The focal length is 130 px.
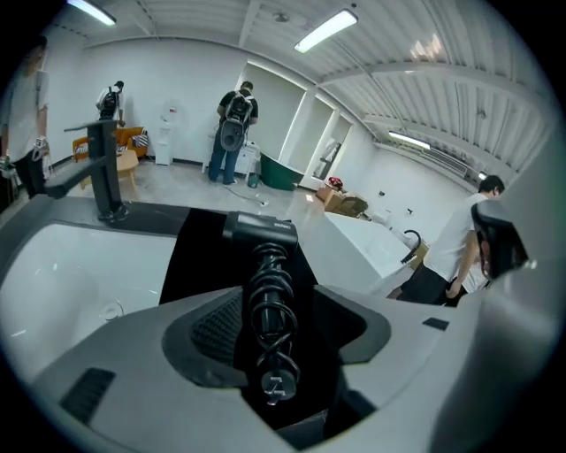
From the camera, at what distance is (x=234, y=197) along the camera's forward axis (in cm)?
207.0

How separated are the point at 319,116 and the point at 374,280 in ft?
13.581

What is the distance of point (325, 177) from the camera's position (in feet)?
14.604

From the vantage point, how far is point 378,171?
4046mm

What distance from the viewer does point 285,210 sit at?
2.369 metres

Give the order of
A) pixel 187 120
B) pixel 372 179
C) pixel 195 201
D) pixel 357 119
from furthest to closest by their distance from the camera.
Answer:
1. pixel 372 179
2. pixel 357 119
3. pixel 187 120
4. pixel 195 201

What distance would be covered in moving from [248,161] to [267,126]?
112.7cm

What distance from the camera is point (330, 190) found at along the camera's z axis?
11.739ft

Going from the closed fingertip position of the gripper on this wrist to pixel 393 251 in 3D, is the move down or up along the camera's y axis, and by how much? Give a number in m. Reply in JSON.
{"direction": "down", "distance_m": 0.237}

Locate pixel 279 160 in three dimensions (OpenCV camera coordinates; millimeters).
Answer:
(-28, -1778, 3555)

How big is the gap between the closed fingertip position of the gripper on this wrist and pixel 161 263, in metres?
0.216

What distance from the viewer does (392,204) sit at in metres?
3.629

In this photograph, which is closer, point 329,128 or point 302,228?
point 302,228

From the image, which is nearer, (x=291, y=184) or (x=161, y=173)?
(x=161, y=173)

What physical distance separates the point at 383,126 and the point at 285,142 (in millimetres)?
3027

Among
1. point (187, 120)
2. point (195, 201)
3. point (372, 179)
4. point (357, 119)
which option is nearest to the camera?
point (195, 201)

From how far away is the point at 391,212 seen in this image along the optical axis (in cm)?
362.8

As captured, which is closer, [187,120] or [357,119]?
[187,120]

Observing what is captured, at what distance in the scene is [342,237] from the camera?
999 millimetres

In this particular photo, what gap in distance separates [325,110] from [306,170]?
1.896m

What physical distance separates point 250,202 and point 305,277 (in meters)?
2.035

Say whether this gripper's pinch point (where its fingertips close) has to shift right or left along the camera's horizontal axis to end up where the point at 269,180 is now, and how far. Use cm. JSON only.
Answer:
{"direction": "left", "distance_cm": 28.4}

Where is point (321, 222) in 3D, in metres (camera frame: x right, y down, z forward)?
(0.381, -0.009, 1.221)

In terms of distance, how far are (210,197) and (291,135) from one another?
9.056ft

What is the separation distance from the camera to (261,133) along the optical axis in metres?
2.914

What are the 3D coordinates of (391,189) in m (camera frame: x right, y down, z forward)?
(3.696, -1.130, 3.647)

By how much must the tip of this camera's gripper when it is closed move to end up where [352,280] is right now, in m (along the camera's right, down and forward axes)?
(0.527, 0.377, 0.773)
